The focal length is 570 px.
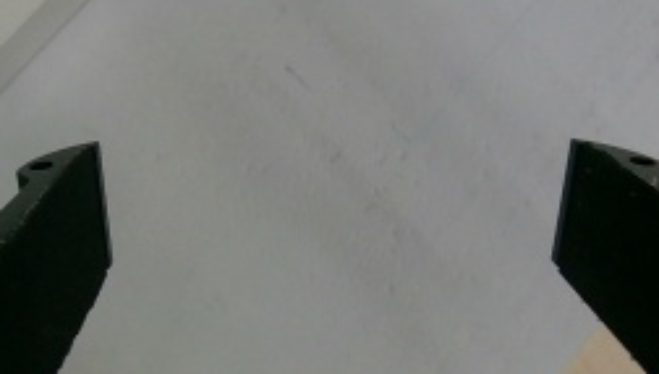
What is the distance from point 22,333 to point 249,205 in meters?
0.182

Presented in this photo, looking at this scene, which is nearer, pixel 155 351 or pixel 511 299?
pixel 155 351

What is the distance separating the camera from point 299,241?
0.837 ft

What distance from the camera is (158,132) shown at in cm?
24.4

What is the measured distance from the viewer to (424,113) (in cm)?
26.3

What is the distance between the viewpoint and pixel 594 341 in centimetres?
28.1

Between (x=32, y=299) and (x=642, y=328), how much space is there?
8.5 cm

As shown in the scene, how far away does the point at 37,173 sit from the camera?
0.275 ft

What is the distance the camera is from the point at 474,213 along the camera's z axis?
26.8cm

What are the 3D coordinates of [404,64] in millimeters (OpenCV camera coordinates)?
(34, -56, 261)

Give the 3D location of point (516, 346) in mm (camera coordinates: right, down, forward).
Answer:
(83, 71, 272)

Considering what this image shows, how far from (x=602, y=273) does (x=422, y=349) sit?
179mm

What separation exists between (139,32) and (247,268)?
4.53 inches

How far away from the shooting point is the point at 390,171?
0.261 meters

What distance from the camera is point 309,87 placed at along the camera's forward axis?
254 millimetres

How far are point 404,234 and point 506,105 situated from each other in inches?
2.99

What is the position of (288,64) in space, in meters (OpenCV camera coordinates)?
(-0.018, -0.056, 0.252)

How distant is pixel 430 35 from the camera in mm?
262

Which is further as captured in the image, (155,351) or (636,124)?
(636,124)

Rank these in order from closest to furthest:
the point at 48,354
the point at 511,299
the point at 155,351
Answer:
the point at 48,354, the point at 155,351, the point at 511,299

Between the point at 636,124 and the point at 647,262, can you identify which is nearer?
the point at 647,262

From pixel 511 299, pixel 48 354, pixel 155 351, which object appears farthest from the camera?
pixel 511 299

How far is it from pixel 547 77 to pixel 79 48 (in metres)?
0.214
